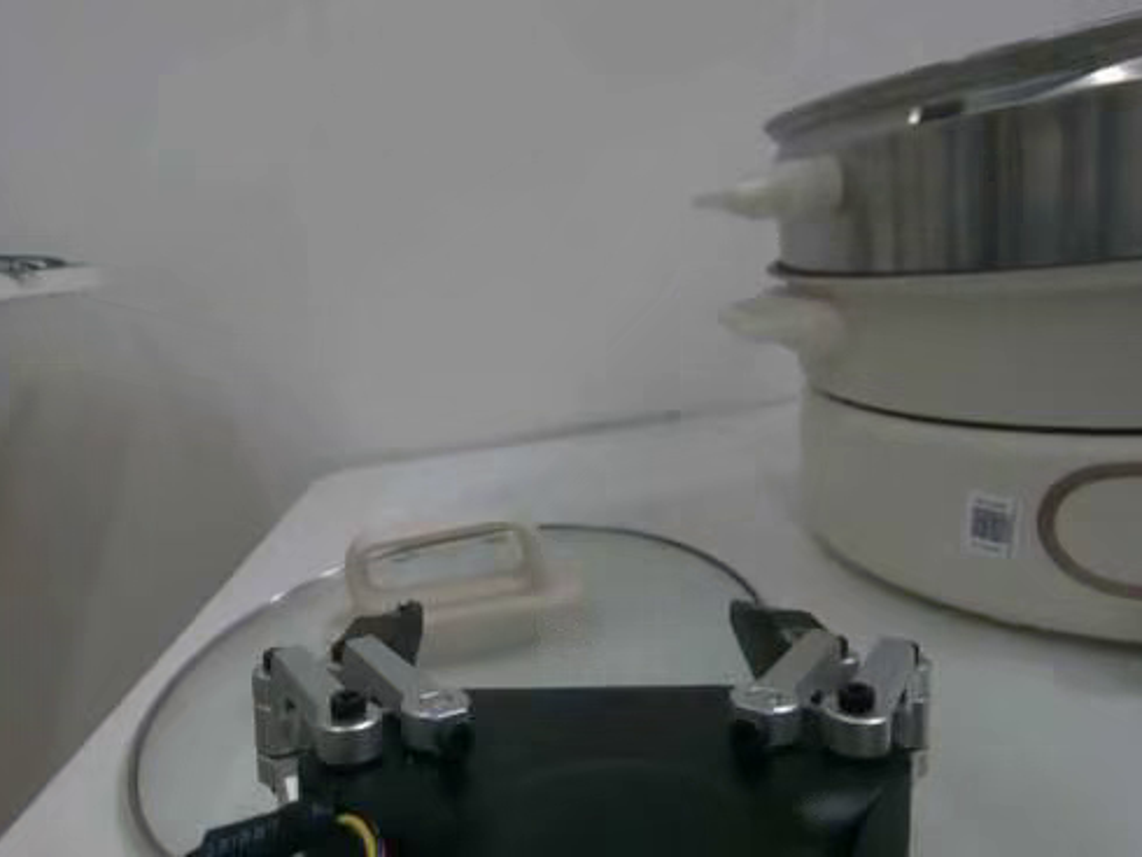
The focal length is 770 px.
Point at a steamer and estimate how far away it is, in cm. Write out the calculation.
Position in the image: (1045, 441)
Opposite edges: (987, 52), (987, 618)
Apparent span = 618 − 52 = 566 px
True span ≈ 20.5 cm
Distance = focal length × true span / apparent span = 770 × 20.5 / 566 = 27.9 cm
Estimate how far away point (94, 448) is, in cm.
73.8
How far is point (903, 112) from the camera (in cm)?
27.9
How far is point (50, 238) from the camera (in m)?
0.686
